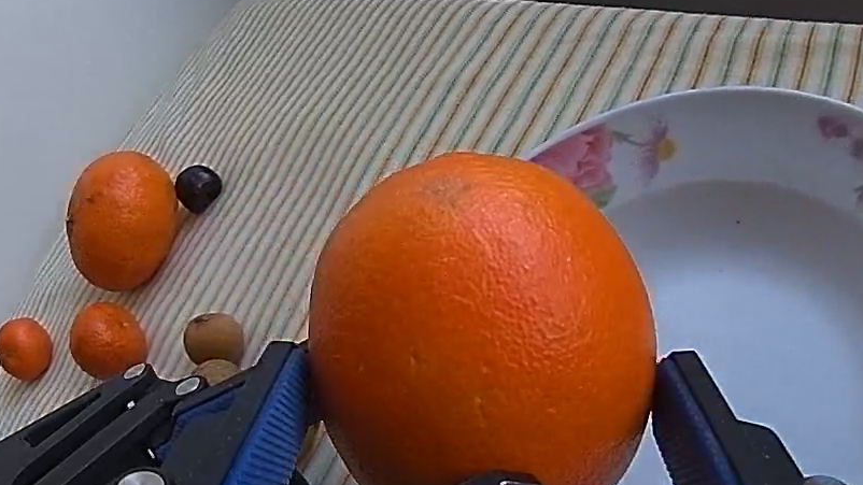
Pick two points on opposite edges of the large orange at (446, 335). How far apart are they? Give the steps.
Real size ≈ 6.0 cm
Edges: (307, 319), (655, 361)
Apparent size = sqrt((655 - 307)^2 + (361 - 319)^2) = 351 px
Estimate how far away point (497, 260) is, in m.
0.099
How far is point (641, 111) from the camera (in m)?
0.193
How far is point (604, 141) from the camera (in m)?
0.197
